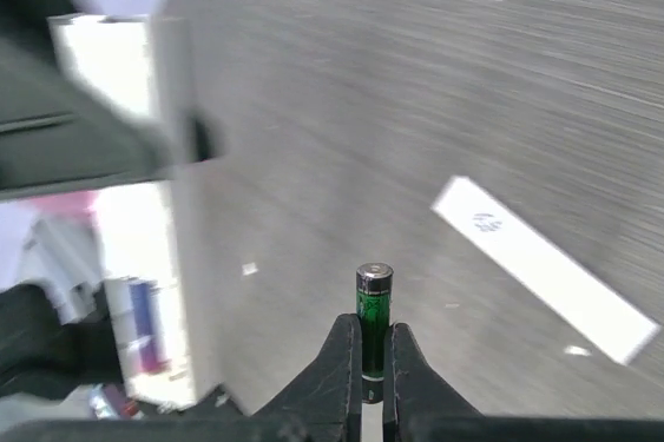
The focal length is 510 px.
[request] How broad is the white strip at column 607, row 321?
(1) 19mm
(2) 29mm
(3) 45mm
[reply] (2) 29mm
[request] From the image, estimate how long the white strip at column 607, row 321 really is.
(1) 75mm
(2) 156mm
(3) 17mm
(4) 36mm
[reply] (2) 156mm
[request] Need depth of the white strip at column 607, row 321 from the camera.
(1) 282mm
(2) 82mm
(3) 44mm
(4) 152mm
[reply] (1) 282mm
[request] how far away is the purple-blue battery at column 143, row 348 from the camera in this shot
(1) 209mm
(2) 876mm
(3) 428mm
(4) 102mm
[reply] (1) 209mm
